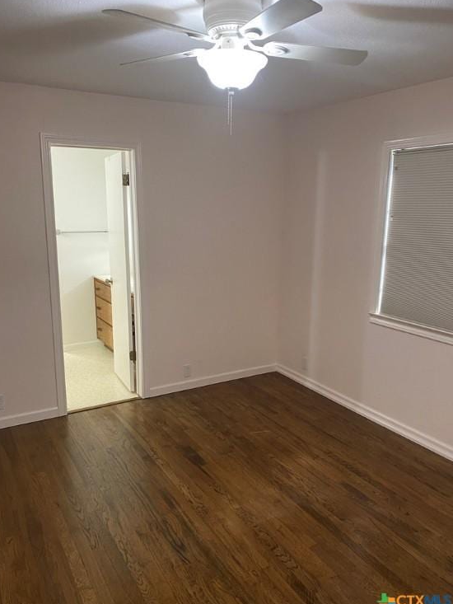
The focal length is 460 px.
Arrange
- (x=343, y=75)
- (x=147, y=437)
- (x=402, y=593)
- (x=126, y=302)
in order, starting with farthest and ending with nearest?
(x=126, y=302) > (x=147, y=437) > (x=343, y=75) > (x=402, y=593)

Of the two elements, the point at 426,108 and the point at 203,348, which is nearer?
the point at 426,108

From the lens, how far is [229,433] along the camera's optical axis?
3455mm

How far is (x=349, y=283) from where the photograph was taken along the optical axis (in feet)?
12.4

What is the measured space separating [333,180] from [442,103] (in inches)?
41.3

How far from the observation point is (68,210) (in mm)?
5364

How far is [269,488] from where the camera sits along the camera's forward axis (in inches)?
110

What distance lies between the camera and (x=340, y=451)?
320 centimetres

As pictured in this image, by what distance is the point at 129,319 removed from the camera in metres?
4.06

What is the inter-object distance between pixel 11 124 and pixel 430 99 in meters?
2.80

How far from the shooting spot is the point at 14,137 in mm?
3203

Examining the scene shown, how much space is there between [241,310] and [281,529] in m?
2.29

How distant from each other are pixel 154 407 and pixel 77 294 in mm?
2251

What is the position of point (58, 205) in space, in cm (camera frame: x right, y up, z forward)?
(-191, 110, 529)

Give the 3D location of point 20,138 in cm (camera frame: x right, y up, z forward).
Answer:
(-143, 113, 323)

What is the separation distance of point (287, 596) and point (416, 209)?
2.47 m

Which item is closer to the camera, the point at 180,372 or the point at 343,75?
the point at 343,75

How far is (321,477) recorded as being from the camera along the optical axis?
289 centimetres

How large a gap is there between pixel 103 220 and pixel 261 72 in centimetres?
331

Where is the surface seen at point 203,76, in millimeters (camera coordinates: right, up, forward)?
(-140, 1399, 2884)

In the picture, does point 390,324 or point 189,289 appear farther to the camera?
point 189,289

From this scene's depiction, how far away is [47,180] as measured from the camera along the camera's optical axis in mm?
3356

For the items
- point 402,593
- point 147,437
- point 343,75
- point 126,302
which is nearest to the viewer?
point 402,593
